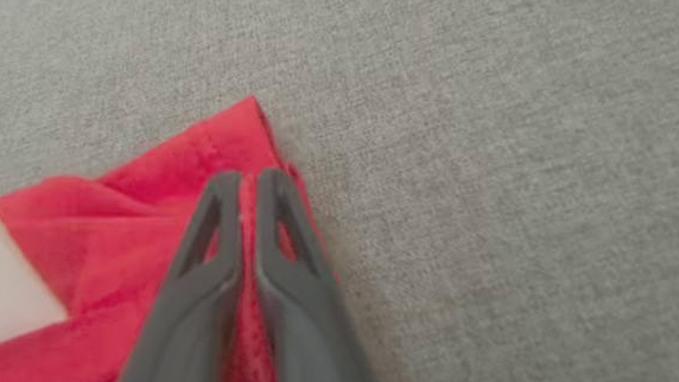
depth of the point at (543, 354)
Tell me briefly.
Depth: 10.4 cm.
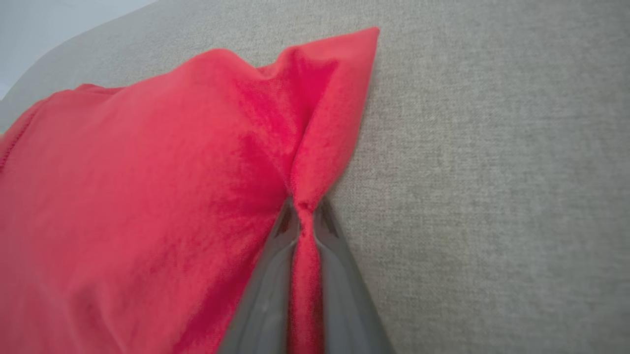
depth of the point at (559, 134)
Tell me briefly.
Depth: 7.8 cm.
